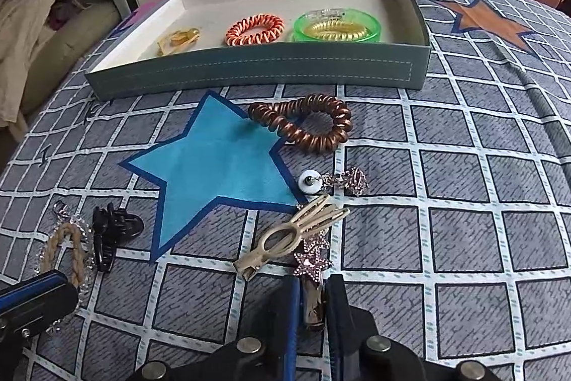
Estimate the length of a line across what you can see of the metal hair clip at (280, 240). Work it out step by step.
Physical span ≈ 5.5 cm
Opposite edges: (236, 269), (335, 204)
Span in the image = √((335 - 236)² + (269 - 204)²) = 118 px
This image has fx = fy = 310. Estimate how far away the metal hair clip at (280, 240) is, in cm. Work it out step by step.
Distance from the camera = focal length · physical span / span in the image = 310 · 5.5 / 118 = 14.4 cm
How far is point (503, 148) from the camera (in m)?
0.164
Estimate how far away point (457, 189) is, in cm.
15.1
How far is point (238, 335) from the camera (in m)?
0.122
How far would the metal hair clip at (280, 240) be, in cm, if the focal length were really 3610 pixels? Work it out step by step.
Distance from the camera = focal length · physical span / span in the image = 3610 · 5.5 / 118 = 168.3 cm
